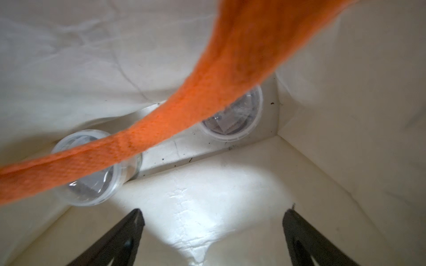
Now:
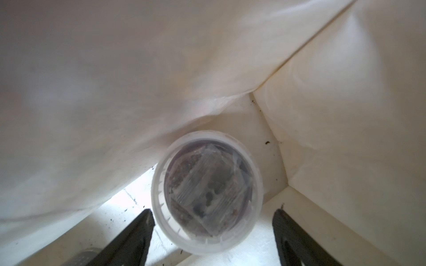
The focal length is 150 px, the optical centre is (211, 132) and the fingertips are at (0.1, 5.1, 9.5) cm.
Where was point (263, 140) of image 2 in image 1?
[270, 101]
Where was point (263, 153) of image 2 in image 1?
[267, 109]
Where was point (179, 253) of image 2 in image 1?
[188, 160]
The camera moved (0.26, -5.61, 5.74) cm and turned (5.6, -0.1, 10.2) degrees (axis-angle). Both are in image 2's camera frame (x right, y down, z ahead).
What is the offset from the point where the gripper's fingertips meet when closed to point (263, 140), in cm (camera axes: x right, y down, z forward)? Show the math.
Match in image 1: (270, 101)
Lens distortion: small, but non-square pixels can throw off triangulation
Estimated depth ≈ 15.8 cm
Right of the camera = (x − centre x) × depth / focal length = (263 − 211) × 15.8 / 150 = 5.5 cm
Down from the camera = (y − centre y) × depth / focal length = (140 − 132) × 15.8 / 150 = 0.8 cm
Offset = (right, down, depth) − fingertips = (5.5, 0.8, 15.8) − (0.1, 5.1, 9.5) = (5.4, -4.3, 6.3) cm
Would the fingertips close on that exact spot? no
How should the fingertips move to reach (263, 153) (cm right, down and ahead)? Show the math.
Match in image 1: (267, 109)
Lens distortion: small, but non-square pixels can throw off triangulation
Estimated depth ≈ 15.5 cm
Right of the camera ≈ 5.4 cm
Down from the camera ≈ 2.0 cm
Offset = (right, down, depth) − fingertips = (5.4, 2.0, 15.5) − (0.1, 5.1, 9.5) = (5.3, -3.1, 6.0) cm
Would the fingertips close on that exact spot? no
